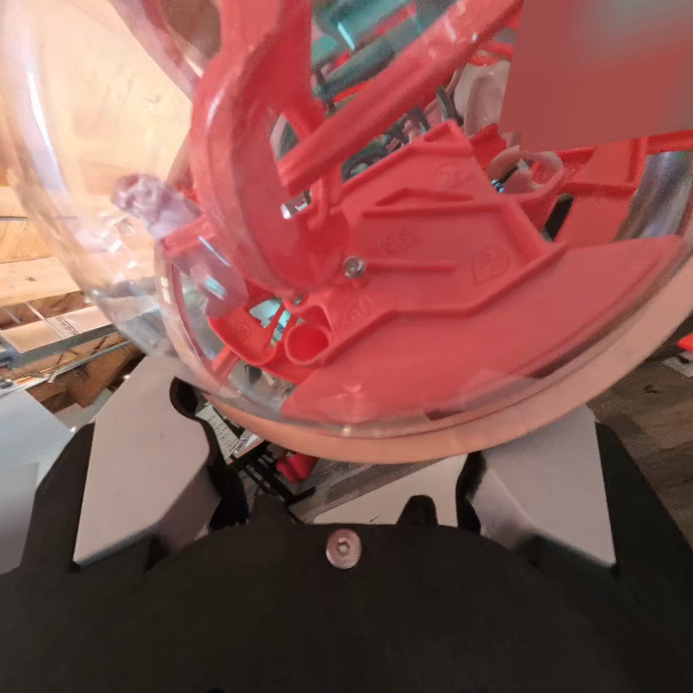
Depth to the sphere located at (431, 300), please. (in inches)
2.1 in

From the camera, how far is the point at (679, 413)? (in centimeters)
116.9 cm

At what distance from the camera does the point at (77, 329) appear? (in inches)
121.8 in

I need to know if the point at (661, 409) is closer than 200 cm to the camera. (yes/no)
Yes

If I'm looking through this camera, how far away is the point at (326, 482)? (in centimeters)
264.7 cm

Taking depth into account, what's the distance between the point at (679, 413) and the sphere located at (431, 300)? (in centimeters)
175.2 cm

